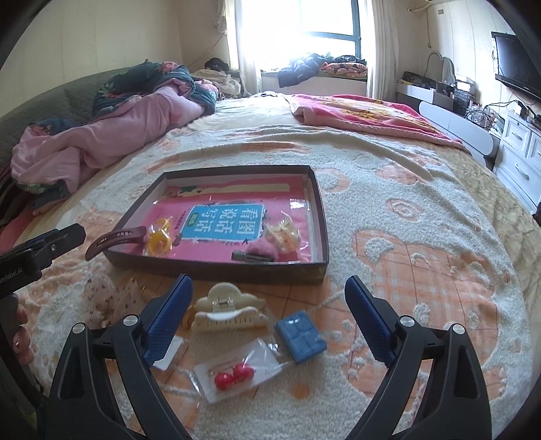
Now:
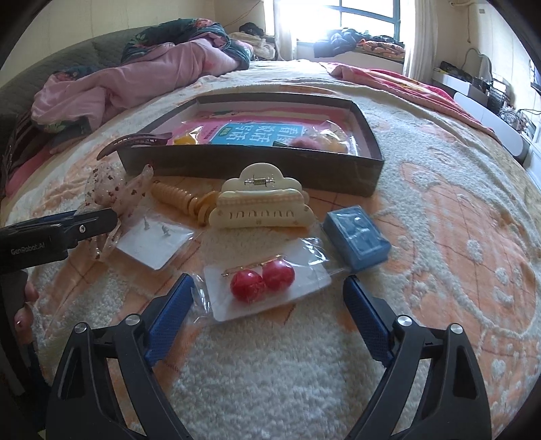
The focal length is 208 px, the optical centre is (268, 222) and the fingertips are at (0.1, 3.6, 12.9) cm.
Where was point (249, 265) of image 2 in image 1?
[224, 364]
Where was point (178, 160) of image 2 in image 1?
[156, 265]
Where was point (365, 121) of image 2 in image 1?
[319, 199]
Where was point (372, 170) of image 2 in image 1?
[318, 270]
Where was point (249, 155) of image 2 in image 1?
[213, 266]
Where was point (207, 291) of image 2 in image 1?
[200, 383]
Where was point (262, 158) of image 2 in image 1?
[224, 270]
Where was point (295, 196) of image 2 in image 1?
[251, 312]
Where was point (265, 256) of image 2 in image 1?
[235, 355]
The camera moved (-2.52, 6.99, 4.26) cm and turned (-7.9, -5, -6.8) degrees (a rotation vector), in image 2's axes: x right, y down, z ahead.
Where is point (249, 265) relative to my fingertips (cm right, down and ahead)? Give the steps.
Match in image 1: (224, 364)
Lens distortion: too large to triangulate
Depth ≈ 12.9 cm
Right of the camera = (x - centre x) · depth / focal length = (249 - 268) · 12.9 / 208 = -1.2 cm
Down from the camera = (y - centre y) · depth / focal length = (265 - 222) · 12.9 / 208 = 2.7 cm
From the fingertips = (right, down, depth) - fingertips = (-1.2, 2.7, 12.9) - (0.1, 3.6, 12.9) = (-1.3, -0.9, 0.0) cm
If I closed now, would that point be between the fingertips? yes
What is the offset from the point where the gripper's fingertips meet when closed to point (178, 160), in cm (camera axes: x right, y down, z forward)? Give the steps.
Match in image 1: (156, 265)
Lens distortion: too large to triangulate
Depth ≈ 19.2 cm
Right of the camera ≈ -9.2 cm
Down from the camera ≈ -6.2 cm
From the fingertips = (right, down, depth) - fingertips = (-9.2, -6.2, 19.2) - (0.1, 3.6, 12.9) = (-9.3, -9.8, 6.3) cm
If I closed now, would that point be between the fingertips? no
